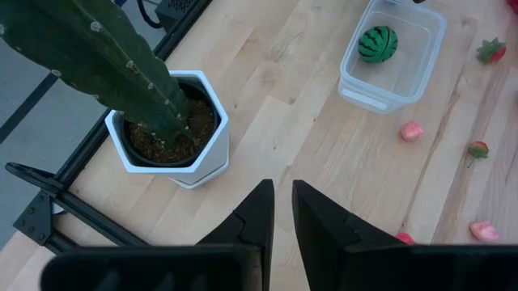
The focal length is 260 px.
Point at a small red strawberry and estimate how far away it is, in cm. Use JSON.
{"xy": [491, 51], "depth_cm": 45.3}
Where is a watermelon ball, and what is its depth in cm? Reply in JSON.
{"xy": [378, 40], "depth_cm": 43.7}
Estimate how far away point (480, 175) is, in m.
0.409
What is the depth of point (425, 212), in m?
0.395
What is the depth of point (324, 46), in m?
0.486
